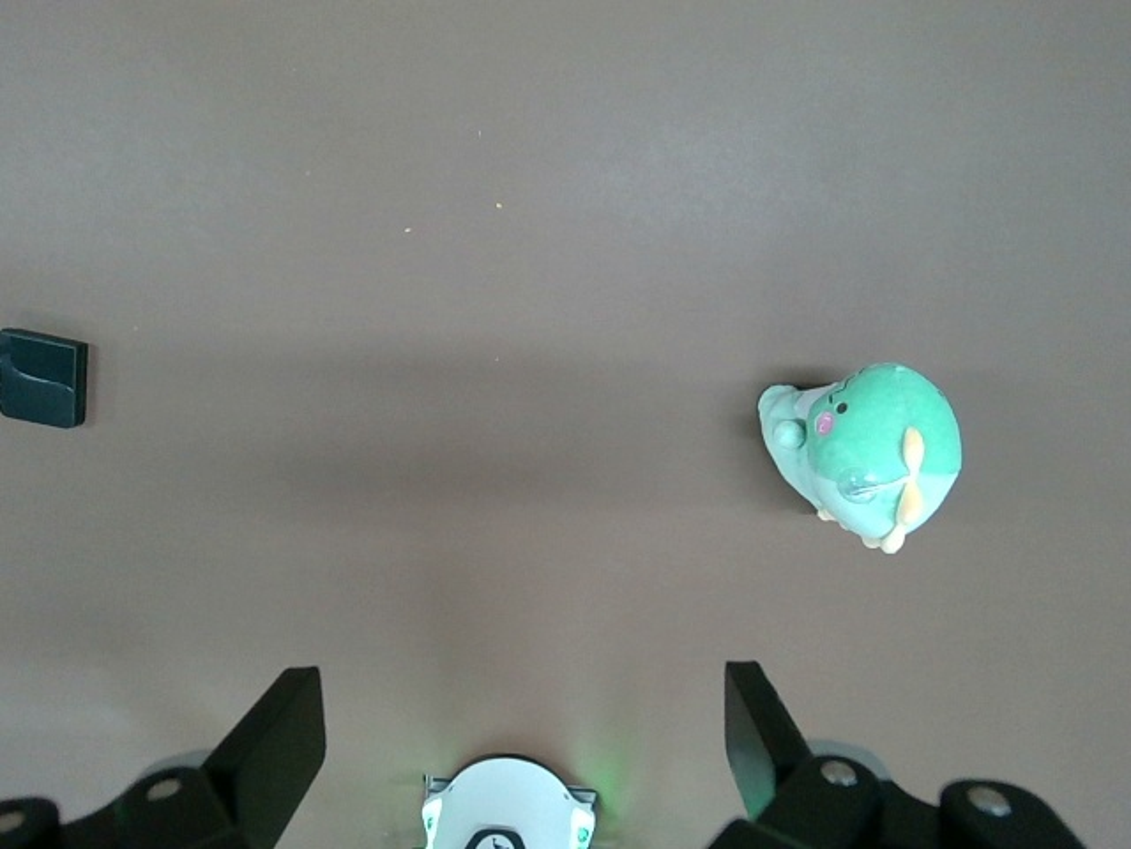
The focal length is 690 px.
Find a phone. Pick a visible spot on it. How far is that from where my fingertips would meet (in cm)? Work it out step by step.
Where the fingertips would meet: at (524, 676), depth ~ 16.4 cm
Phone: at (45, 375), depth ~ 63.5 cm
Forward = object depth - fingertip depth = 63.5 - 16.4 = 47.1 cm
Right of the fingertips ~ -48.1 cm
Down from the fingertips ~ -10.8 cm
Distance = sqrt(forward**2 + right**2 + down**2) = sqrt(47.1**2 + (-48.1)**2 + (-10.8)**2) = 68.2 cm
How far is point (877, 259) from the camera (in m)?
0.594
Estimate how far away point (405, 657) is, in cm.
71.0
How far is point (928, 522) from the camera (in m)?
0.651
